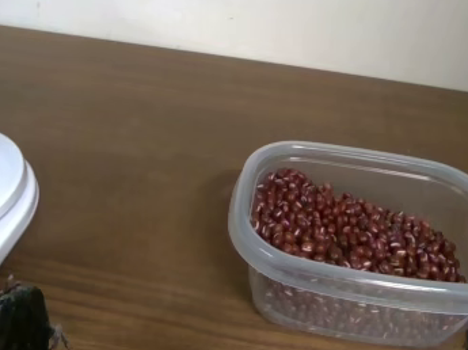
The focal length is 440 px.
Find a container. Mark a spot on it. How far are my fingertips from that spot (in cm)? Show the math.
Where the fingertips would meet: pixel (263, 313), depth ~ 9.5 cm
Container: pixel (327, 300), depth ~ 23.0 cm
Forward = object depth - fingertip depth = 23.0 - 9.5 = 13.5 cm
Right of the fingertips ~ 3.3 cm
Down from the fingertips ~ 4.3 cm
Straight-line distance = sqrt(forward**2 + right**2 + down**2) = sqrt(13.5**2 + 3.3**2 + 4.3**2) = 14.5 cm
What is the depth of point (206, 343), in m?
0.251
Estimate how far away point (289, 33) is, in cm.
58.8
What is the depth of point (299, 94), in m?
0.535
